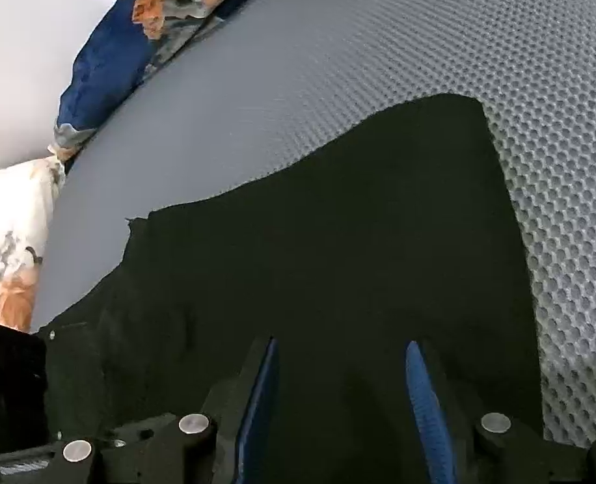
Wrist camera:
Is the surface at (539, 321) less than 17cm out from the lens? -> yes
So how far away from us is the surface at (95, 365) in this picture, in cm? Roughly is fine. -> I'd estimate 33cm.
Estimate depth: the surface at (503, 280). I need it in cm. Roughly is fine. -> Its depth is about 14cm.
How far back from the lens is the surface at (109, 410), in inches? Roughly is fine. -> Roughly 12in.
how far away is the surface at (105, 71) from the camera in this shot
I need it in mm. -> The depth is 500mm.
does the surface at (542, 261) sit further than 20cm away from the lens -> no
